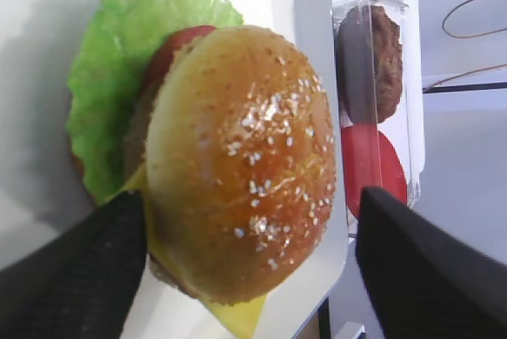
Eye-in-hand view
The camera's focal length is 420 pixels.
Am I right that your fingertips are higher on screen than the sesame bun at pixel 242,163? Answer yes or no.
no
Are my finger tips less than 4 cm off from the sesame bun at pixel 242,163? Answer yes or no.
yes
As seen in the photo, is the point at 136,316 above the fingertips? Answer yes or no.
no
